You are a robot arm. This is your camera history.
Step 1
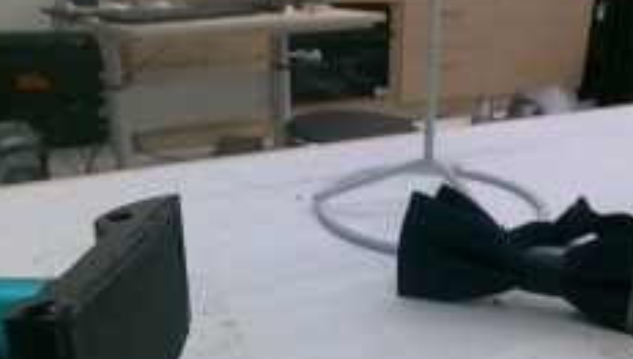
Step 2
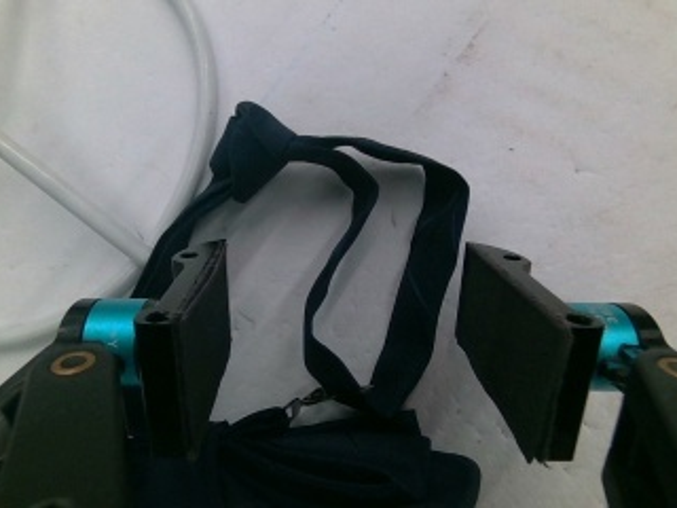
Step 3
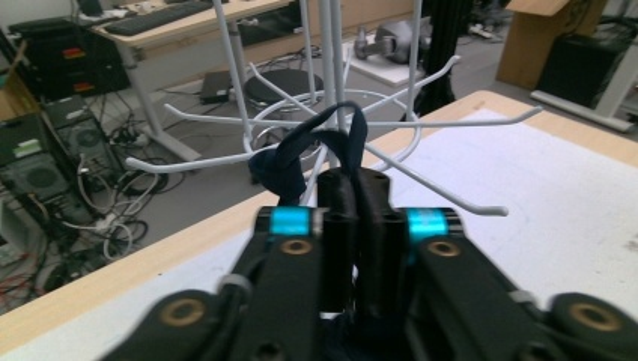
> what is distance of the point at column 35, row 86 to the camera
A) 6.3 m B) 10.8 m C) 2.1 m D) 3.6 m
C
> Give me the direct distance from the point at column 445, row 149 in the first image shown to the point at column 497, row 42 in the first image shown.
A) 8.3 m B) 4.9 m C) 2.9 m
C
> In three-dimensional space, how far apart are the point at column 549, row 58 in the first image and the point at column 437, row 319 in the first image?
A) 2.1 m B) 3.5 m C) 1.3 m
B
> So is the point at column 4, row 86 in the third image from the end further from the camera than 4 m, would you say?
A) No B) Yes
A
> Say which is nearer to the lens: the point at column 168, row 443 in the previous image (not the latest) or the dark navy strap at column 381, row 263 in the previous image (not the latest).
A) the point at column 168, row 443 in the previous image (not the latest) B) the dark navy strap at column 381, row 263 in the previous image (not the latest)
A
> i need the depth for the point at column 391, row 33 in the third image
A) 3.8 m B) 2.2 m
B
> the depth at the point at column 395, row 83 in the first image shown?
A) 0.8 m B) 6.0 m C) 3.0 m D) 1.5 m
C
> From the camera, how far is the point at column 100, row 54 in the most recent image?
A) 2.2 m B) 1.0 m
A
